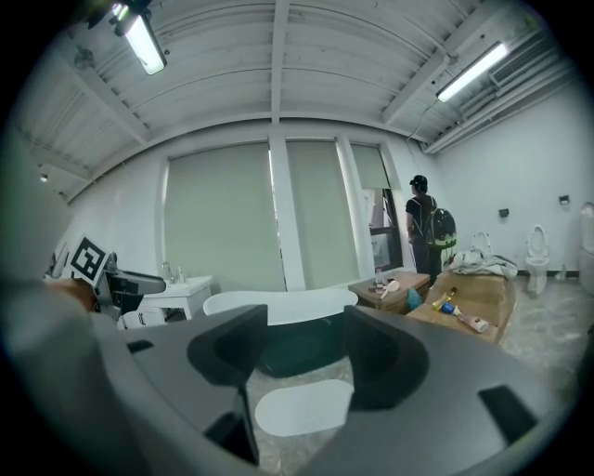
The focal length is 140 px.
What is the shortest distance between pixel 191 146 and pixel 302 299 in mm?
2504

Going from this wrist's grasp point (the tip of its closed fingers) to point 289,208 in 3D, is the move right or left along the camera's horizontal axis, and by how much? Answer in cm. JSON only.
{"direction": "left", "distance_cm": 14.3}

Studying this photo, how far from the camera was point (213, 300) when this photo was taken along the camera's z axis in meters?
1.031

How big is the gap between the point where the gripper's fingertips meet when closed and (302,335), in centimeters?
95.1

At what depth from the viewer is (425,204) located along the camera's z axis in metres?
1.243

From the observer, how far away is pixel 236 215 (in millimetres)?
1633

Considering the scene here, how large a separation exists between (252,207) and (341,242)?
48.40 inches

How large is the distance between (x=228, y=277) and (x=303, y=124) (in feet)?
7.570

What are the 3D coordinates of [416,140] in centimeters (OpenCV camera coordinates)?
(247.4, -208.9, 216.0)

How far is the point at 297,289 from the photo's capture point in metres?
1.531

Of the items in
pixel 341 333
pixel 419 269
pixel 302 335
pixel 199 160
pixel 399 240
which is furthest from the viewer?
pixel 399 240

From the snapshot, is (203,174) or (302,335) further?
(203,174)

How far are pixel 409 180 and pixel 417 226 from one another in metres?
1.153

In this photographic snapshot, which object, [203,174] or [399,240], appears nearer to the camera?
[203,174]

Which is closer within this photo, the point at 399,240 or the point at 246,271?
the point at 246,271

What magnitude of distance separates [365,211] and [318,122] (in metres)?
1.498

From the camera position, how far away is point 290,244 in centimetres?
156.8

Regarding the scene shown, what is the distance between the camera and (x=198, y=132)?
56.20 inches

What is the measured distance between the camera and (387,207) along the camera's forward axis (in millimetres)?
2212

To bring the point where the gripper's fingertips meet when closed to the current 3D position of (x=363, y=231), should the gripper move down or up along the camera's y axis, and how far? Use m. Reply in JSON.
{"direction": "up", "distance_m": 0.121}

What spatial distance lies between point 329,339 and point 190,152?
2.830 meters

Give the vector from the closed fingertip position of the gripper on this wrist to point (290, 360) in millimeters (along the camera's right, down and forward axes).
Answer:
(-80, 835, 711)

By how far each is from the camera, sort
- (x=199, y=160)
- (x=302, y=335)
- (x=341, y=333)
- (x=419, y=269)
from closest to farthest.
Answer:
(x=302, y=335) < (x=341, y=333) < (x=419, y=269) < (x=199, y=160)

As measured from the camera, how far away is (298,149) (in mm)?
1851

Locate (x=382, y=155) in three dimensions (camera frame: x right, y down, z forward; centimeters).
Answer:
(144.7, -146.0, 209.6)

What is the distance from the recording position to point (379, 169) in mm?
2095

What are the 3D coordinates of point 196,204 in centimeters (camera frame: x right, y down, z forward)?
(-138.2, -42.2, 155.3)
